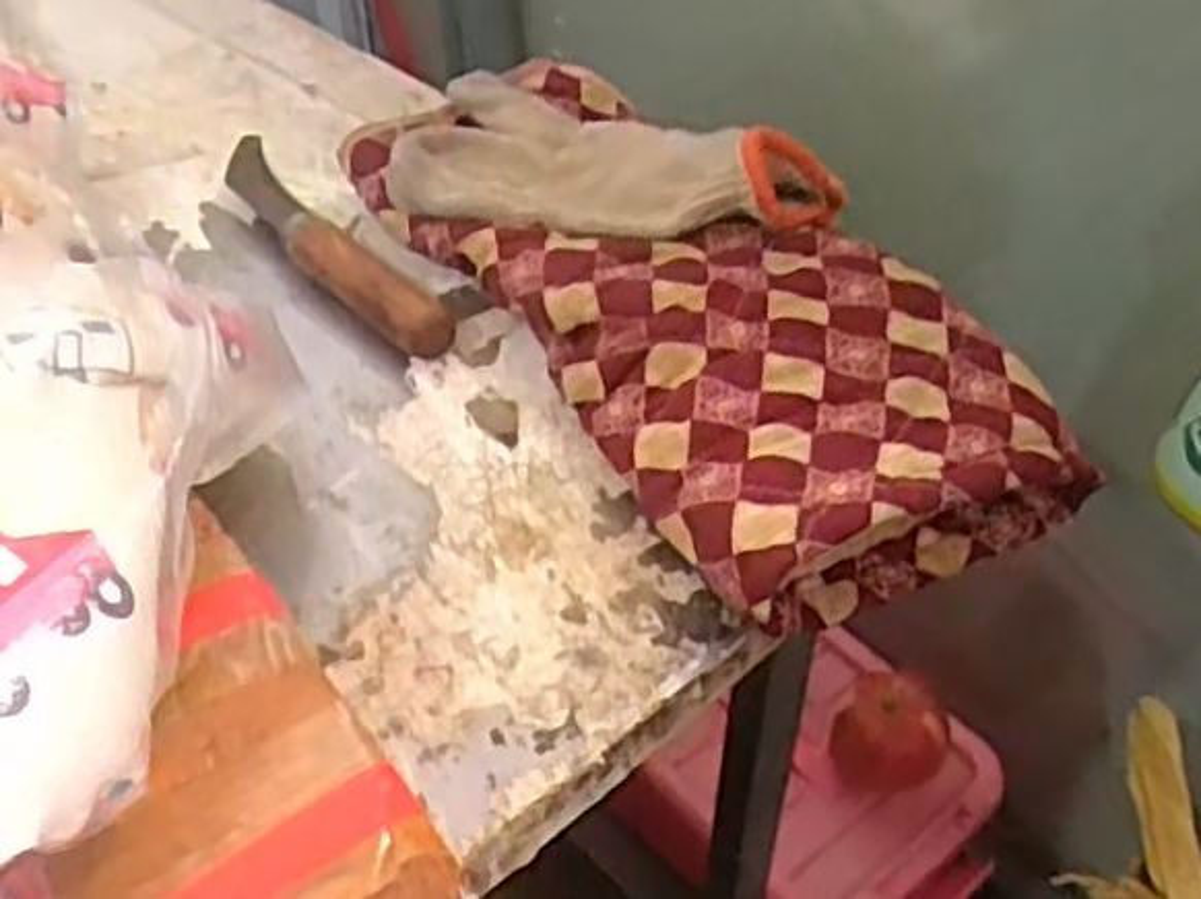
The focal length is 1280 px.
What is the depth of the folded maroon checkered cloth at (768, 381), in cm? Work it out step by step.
Edges: (477, 75), (950, 577)
Physical size ≈ 28.3 cm
Size in the image = √((950 − 477)² + (577 − 75)²) = 690 px
Depth = focal length × physical size / size in the image = 1280 × 28.3 / 690 = 52.5 cm
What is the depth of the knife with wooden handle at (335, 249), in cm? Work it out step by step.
Edges: (229, 158), (444, 353)
Physical size ≈ 13.4 cm
Size in the image = √((444 − 229)² + (353 − 158)²) = 290 px
Depth = focal length × physical size / size in the image = 1280 × 13.4 / 290 = 59.1 cm
